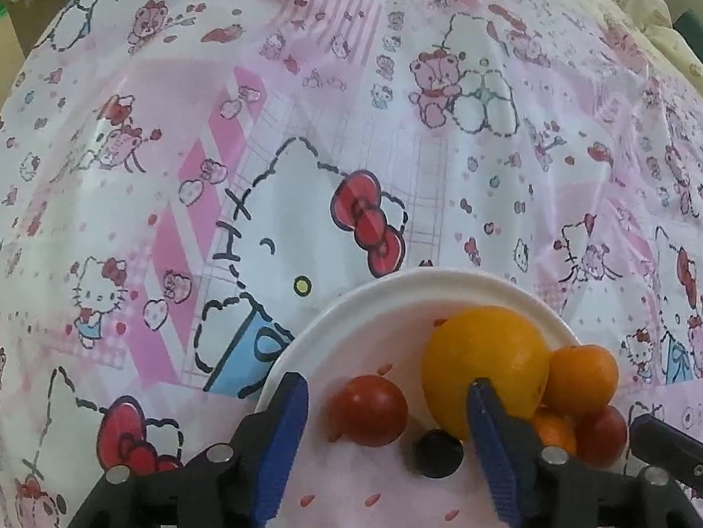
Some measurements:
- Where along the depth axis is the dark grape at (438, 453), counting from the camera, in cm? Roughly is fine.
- Around 15 centimetres.
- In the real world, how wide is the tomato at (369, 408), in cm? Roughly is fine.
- 4 centimetres, roughly.
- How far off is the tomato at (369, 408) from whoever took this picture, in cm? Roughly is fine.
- Looks like 14 centimetres.
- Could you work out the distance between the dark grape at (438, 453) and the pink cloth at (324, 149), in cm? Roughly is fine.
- Around 16 centimetres.
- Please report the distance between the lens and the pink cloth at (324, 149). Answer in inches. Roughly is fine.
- About 7 inches from the camera.
